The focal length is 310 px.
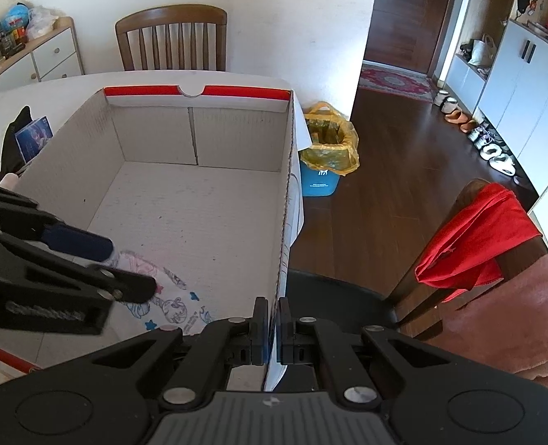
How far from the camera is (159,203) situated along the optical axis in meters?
0.310

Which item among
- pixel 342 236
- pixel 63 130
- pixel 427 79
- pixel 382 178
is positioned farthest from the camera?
pixel 427 79

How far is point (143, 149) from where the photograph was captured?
332 millimetres

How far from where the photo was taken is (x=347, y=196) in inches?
52.82

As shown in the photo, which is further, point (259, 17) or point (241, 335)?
point (259, 17)

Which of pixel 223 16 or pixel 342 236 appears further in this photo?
pixel 342 236

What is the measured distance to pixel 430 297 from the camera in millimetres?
490

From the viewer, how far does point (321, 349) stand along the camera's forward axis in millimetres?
74

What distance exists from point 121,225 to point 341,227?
103.6 centimetres

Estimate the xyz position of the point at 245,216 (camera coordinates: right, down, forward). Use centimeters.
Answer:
(-2.8, -0.6, 30.5)

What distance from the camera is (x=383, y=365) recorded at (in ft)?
0.220

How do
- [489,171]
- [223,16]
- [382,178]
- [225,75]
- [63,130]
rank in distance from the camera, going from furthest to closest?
1. [489,171]
2. [382,178]
3. [223,16]
4. [225,75]
5. [63,130]

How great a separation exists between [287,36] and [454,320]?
1130 mm

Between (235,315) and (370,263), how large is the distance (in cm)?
97.2

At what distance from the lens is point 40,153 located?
212 millimetres

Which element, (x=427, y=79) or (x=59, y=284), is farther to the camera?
(x=427, y=79)

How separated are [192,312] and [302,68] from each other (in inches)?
46.72

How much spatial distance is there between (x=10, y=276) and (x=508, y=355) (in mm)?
424

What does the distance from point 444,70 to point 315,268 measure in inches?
94.57

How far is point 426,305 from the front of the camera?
1.643 feet

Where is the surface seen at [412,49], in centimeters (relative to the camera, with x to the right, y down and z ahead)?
(128.6, -162.0, 232.8)

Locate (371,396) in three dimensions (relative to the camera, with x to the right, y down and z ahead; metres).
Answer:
(0.020, 0.035, 0.053)

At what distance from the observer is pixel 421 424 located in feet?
0.140
